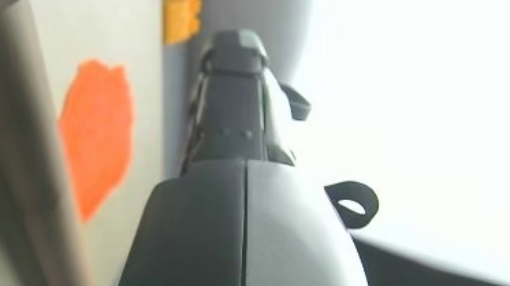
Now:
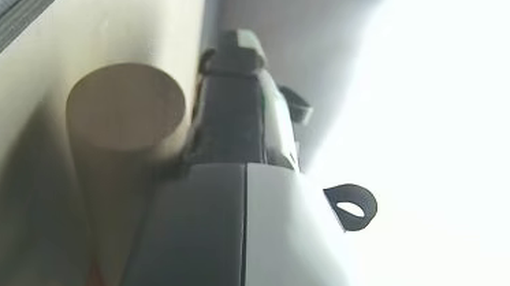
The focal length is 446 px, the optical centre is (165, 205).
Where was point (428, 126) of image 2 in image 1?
[385, 52]
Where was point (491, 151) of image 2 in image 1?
[445, 73]
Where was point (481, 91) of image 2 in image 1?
[427, 13]
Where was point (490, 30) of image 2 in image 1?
out of view
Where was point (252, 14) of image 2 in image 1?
out of view
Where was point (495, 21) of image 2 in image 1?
out of view
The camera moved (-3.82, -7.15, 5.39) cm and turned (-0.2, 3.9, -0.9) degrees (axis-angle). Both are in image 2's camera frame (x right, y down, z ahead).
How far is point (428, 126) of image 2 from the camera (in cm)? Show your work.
In image 1: (385, 52)
Lens distortion: too large to triangulate
Estimated depth ≈ 34.6 cm
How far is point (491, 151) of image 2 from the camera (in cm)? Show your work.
In image 1: (445, 73)
Lens distortion: too large to triangulate
Estimated depth ≈ 35.0 cm
